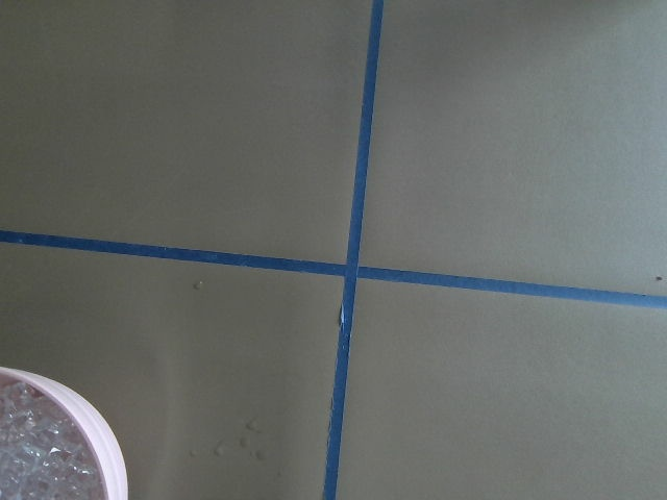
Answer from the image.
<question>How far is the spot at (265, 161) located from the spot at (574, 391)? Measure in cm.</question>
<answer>32.6 centimetres</answer>
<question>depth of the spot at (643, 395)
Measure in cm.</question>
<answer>39.6 centimetres</answer>
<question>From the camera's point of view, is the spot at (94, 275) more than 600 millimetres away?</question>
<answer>no</answer>
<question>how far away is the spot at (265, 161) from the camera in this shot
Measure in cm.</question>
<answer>42.7 centimetres</answer>
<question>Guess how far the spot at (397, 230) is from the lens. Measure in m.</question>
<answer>0.417 metres</answer>
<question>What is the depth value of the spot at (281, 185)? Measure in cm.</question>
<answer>42.4 centimetres</answer>
